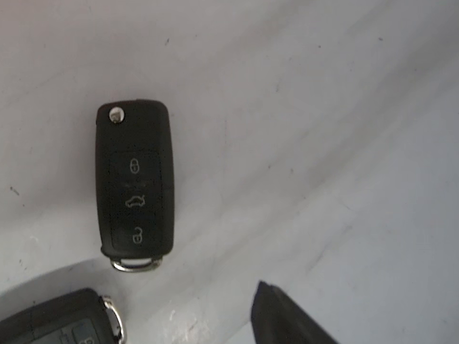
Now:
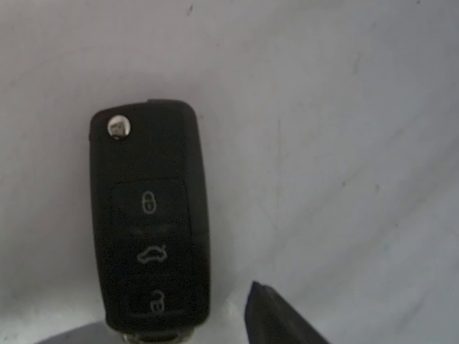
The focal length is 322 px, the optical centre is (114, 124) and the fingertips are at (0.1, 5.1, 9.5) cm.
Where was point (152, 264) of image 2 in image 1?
[135, 208]
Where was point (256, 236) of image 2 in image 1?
[209, 200]
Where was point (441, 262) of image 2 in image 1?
[336, 225]
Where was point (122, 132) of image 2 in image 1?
[119, 118]
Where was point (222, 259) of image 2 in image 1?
[184, 215]
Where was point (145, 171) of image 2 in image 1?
[133, 145]
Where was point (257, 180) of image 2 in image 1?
[210, 161]
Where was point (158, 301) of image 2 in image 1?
[138, 235]
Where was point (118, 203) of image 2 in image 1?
[113, 166]
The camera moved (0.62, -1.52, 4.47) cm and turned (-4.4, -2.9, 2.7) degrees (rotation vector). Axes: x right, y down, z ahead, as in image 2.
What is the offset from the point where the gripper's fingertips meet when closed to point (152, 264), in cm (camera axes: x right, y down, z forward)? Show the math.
In image 1: (135, 208)
Lens distortion: small
With the camera's turn undone = (135, 208) rotated by (4.4, 2.9, -2.7) degrees = (154, 181)
Shift in y = 181 − 264 = -83 px
Pixels from centre = 181 − 124 = 57 px
Depth = (focal length × move down − pixels from centre × move ahead) ÷ shift = (322 × (-1.52) − 57 × 4.47) ÷ (-83) = (-489.44 − 254.79) ÷ (-83) = -744.23 ÷ (-83) = 9.0 cm
Right of the camera ≈ 1.1 cm
Down from the camera ≈ 3.6 cm
From the fingertips = (right, down, depth) − fingertips = (1.1, 3.6, 9.0) − (0.1, 5.1, 9.5) = (1.0, -1.5, -0.5) cm
If I closed now, would that point be between the fingertips? maybe
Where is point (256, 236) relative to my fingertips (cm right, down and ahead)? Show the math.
In image 1: (209, 200)
Lens distortion: small
With the camera's turn undone = (209, 200) rotated by (4.4, 2.9, -2.7) degrees = (228, 170)
Shift in y = 170 − 236 = -66 px
Pixels from centre = 170 − 124 = 46 px
Depth = (focal length × move down − pixels from centre × move ahead) ÷ shift = (322 × (-1.52) − 46 × 4.47) ÷ (-66) = (-489.44 − 205.62) ÷ (-66) = -695.06 ÷ (-66) = 10.5 cm
Right of the camera ≈ 4.7 cm
Down from the camera ≈ 3.4 cm
From the fingertips = (right, down, depth) − fingertips = (4.7, 3.4, 10.5) − (0.1, 5.1, 9.5) = (4.6, -1.7, 1.0) cm
If I closed now, would that point be between the fingertips? no
